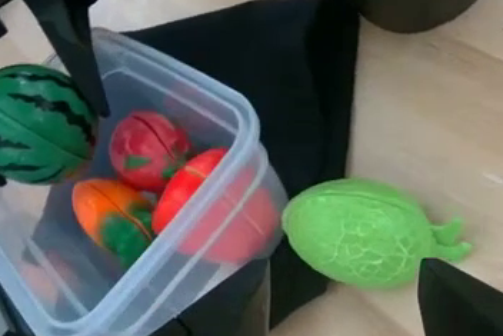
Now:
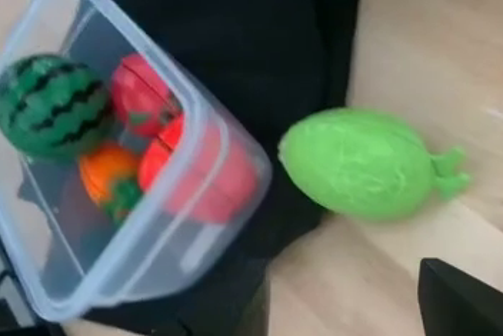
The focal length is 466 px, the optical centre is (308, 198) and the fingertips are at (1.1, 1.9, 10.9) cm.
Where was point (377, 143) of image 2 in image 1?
[377, 215]
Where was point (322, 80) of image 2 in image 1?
[320, 152]
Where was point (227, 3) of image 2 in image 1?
[227, 68]
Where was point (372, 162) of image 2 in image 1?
[373, 234]
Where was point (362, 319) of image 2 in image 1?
out of view
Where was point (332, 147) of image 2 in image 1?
[333, 220]
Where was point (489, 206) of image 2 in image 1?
[491, 271]
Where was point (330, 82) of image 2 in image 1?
[328, 156]
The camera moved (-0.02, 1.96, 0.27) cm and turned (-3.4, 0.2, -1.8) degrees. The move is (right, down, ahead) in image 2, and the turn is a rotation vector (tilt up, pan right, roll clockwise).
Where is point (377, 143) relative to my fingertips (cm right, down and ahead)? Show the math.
Match in image 1: (377, 215)
Lens distortion: small
Corrected for the turn = (377, 215) rotated by (3.4, -0.2, 1.8) degrees = (375, 189)
Shift in y = 189 − 143 = 46 px
Pixels from centre = 189 − 198 = -9 px
Depth = (focal length × move down − pixels from centre × move ahead) / shift = (466 × 1.96 − (-9) × 0.27) / 46 = (913.36 − (-2.43)) / 46 = 915.79 / 46 = 19.9 cm
Right of the camera = (x − centre x) × depth / focal length = (377 − 308) × 19.9 / 466 = 2.9 cm
Down from the camera = (y − centre y) × depth / focal length = (143 − 198) × 19.9 / 466 = -2.3 cm
Offset = (right, down, depth) − fingertips = (2.9, -2.3, 19.9) − (1.1, 1.9, 10.9) = (1.8, -4.2, 9.0) cm
If I closed now, would that point be between the fingertips? no
